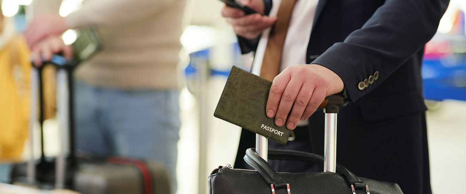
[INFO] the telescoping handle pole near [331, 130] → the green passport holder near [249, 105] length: 18.0 cm
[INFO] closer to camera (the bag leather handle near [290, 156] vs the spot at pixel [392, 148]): the bag leather handle near [290, 156]
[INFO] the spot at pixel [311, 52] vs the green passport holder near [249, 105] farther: the spot at pixel [311, 52]
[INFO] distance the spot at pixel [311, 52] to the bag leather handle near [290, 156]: 33.2 cm
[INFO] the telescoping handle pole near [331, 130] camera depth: 116.0 cm
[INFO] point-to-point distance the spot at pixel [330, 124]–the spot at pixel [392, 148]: 34.3 cm
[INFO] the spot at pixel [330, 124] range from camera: 116.1 cm
